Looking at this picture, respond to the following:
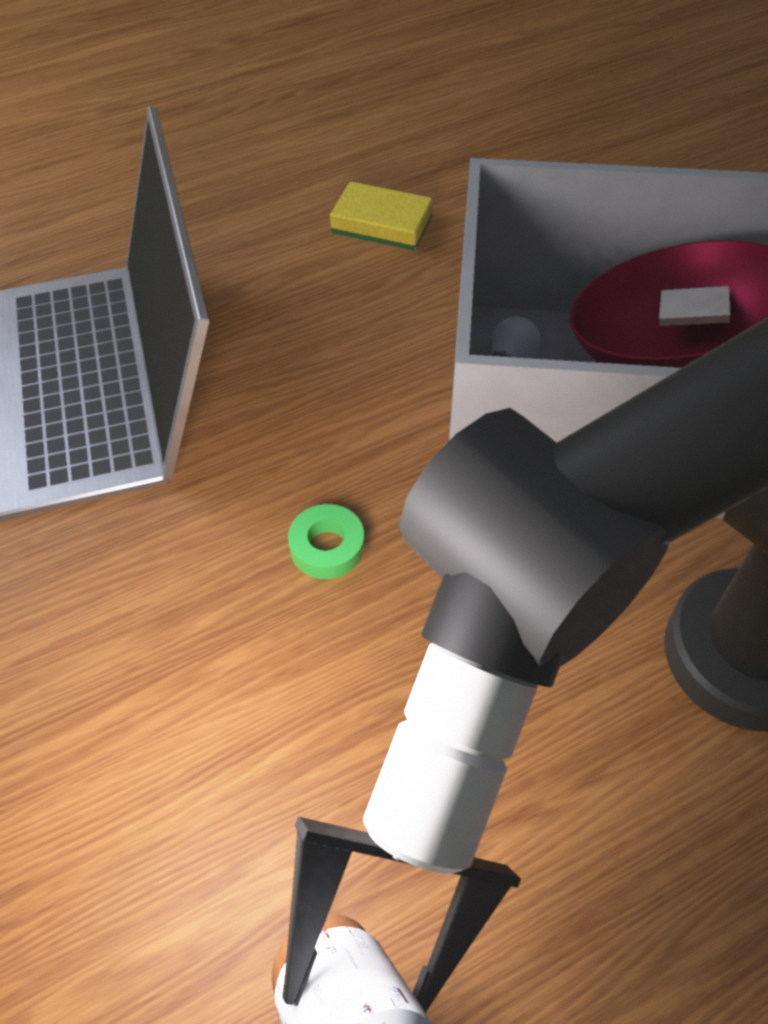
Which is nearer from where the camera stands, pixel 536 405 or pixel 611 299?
pixel 536 405

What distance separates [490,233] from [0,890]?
0.692 metres

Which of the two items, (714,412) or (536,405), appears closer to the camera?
(714,412)

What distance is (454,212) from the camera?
104.0cm

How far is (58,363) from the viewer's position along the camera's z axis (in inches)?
34.93

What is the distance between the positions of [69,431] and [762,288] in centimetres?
64.8

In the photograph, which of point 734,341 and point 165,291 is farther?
point 165,291

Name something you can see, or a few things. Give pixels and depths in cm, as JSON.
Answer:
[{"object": "bowl", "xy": [636, 303], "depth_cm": 85.7}, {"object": "sponge", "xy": [381, 215], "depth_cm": 99.7}]

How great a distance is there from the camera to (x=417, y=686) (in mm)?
471

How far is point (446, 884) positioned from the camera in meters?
0.613

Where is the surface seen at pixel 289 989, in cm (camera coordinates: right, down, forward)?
(-4.8, 24.3, 45.5)

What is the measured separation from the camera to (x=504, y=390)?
68.3cm

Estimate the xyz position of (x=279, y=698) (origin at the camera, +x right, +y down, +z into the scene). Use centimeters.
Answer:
(-8.1, 14.5, 69.3)

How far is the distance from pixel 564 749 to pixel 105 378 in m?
0.551

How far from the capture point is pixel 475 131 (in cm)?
113.5

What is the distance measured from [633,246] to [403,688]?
48.3 cm

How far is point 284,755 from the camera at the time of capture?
66.7 centimetres

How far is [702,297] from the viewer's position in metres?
0.818
